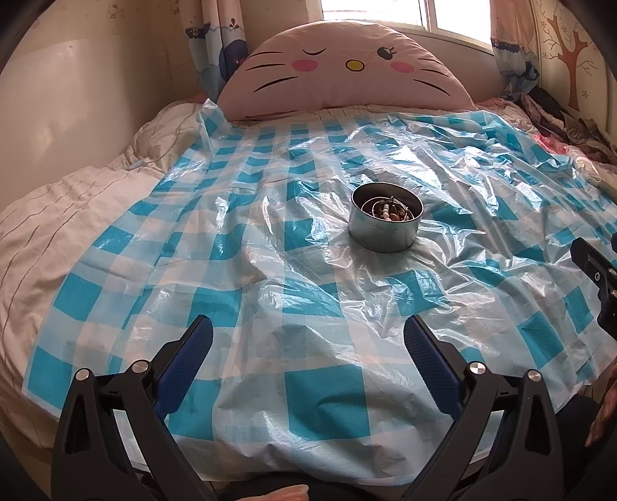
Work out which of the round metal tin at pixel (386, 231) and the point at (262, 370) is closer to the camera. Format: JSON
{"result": "point at (262, 370)"}

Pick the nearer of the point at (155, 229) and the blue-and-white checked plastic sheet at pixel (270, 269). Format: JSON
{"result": "blue-and-white checked plastic sheet at pixel (270, 269)"}

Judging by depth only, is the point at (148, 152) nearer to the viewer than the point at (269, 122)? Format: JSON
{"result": true}

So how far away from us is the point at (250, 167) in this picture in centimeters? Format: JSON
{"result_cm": 51.9}

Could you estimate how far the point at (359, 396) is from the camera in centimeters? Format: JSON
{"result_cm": 13.4}

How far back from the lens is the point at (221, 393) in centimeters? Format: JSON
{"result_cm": 14.8}

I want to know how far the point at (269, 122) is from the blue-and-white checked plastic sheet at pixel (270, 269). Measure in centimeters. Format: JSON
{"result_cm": 76.6}

